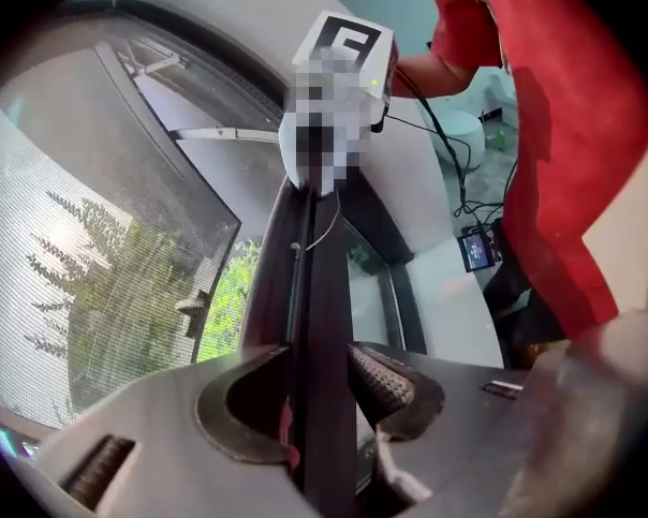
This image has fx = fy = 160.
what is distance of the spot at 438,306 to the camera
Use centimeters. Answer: Estimated at 59.9 centimeters.
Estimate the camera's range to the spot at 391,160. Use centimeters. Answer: The spot at 391,160 sits about 42.0 centimeters away.
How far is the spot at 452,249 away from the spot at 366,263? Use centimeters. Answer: approx 43.7 centimeters
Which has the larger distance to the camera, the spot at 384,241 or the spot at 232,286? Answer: The spot at 384,241, by depth.
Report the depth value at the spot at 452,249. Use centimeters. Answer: Somewhere near 66.6 centimeters.
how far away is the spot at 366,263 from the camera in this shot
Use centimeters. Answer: About 71.2 centimeters from the camera.
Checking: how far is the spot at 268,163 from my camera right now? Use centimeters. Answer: 42.1 centimeters or so.
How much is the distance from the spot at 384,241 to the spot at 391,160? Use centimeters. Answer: Best guess: 34.8 centimeters.
